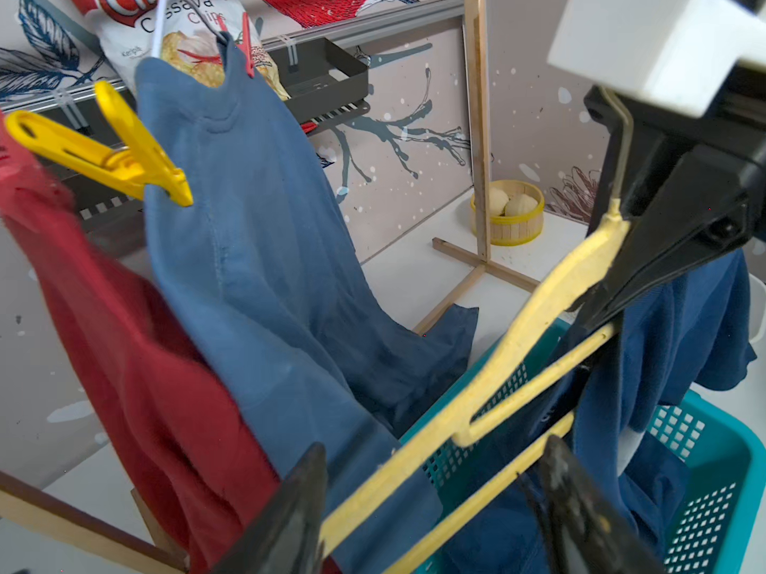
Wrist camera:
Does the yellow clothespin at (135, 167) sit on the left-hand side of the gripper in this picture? Yes.
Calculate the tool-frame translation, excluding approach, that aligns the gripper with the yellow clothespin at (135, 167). Left by 0.105 metres; up by 0.056 metres.
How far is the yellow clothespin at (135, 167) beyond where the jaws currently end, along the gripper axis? 0.065 metres.
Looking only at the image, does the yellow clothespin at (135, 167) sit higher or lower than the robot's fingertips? Higher.
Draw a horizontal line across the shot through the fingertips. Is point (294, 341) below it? No.
